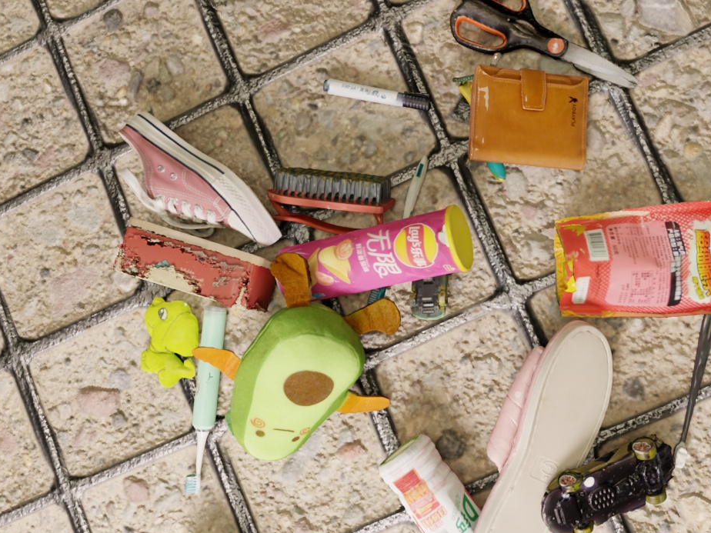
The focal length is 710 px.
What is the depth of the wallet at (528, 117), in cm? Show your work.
Opposite edges: (469, 117), (587, 117)
True size across the line of sight ≈ 13.1 cm
Apparent size = 587 − 469 = 118 px
Distance from the camera = focal length × true size ÷ apparent size = 710 × 13.1 ÷ 118 = 78.8 cm
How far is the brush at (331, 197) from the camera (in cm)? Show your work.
Opposite edges: (267, 193), (394, 204)
True size across the line of sight ≈ 14.6 cm
Apparent size = √((394 − 267)² + (204 − 193)²) = 127 px
Distance from the camera = focal length × true size ÷ apparent size = 710 × 14.6 ÷ 127 = 81.6 cm
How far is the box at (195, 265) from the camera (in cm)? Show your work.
Opposite edges: (122, 242), (274, 290)
True size across the line of sight ≈ 18.3 cm
Apparent size = √((274 − 122)² + (290 − 242)²) = 159 px
Distance from the camera = focal length × true size ÷ apparent size = 710 × 18.3 ÷ 159 = 81.7 cm
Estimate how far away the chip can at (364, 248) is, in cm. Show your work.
Opposite edges: (310, 276), (471, 235)
True size across the line of sight ≈ 18.2 cm
Apparent size = √((471 − 310)² + (276 − 235)²) = 166 px
Distance from the camera = focal length × true size ÷ apparent size = 710 × 18.2 ÷ 166 = 77.8 cm
